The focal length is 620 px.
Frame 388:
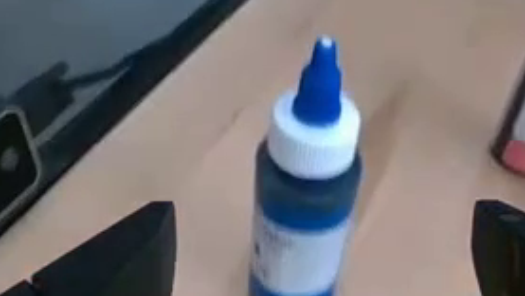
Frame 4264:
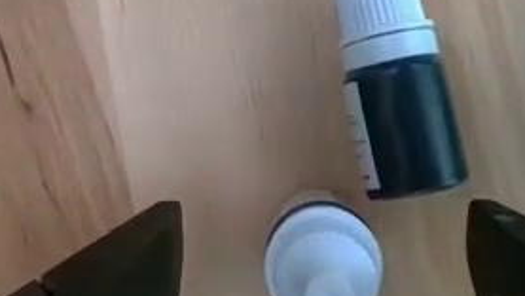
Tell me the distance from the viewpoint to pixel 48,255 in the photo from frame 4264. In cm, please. Depth: 12.7 cm.
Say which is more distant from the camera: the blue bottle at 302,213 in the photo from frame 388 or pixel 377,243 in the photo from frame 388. Pixel 377,243 in the photo from frame 388 lies farther out.
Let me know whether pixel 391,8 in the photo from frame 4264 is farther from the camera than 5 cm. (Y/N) Y
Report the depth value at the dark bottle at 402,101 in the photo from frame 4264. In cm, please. I'd estimate 10.3 cm.
